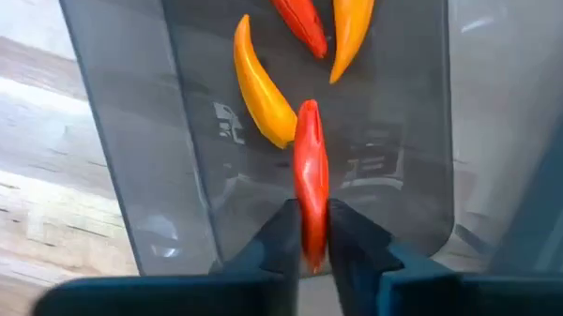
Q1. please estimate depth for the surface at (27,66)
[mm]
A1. ~137 mm

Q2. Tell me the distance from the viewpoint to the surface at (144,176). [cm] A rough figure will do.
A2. ~15 cm

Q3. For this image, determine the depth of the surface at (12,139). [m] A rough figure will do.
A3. ~0.14 m

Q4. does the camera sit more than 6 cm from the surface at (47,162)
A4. yes

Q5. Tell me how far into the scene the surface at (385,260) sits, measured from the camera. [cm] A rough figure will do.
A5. ~6 cm

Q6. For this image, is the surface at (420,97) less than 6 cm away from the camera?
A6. no

